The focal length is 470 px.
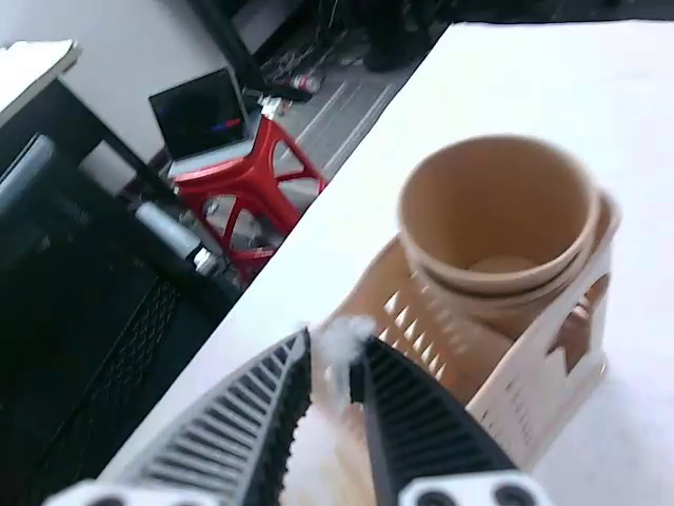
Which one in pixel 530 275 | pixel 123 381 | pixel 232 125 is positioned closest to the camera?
pixel 530 275

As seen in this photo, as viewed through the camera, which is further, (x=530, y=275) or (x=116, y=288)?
(x=116, y=288)

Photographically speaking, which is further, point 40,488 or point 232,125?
point 232,125

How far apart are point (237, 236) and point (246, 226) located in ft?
0.15

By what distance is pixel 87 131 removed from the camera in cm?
158.5

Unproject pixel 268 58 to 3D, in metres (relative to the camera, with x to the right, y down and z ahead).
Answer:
(-0.329, -0.923, 2.255)

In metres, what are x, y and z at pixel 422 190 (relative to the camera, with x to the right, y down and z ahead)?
(0.039, -0.029, 0.220)

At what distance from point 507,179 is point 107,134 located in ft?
5.52

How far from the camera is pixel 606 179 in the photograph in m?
0.38

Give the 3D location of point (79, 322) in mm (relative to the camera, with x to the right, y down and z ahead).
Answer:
(-282, 74, 522)

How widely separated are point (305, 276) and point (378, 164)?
0.14 m

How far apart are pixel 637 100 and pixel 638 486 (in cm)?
31.2

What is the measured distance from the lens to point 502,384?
0.18 meters

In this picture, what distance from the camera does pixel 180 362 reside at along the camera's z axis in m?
0.69

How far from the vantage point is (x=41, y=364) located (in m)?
0.49

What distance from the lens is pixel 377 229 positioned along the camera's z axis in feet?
1.46

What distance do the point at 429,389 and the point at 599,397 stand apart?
0.24 m

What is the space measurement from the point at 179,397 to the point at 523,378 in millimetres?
319

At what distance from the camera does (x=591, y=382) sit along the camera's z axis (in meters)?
0.29

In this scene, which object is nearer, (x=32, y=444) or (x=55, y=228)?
(x=55, y=228)

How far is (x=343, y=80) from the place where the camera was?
194.9 centimetres

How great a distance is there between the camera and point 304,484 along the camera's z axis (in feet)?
1.10

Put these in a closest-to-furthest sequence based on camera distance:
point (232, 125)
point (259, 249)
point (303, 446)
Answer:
point (303, 446), point (232, 125), point (259, 249)
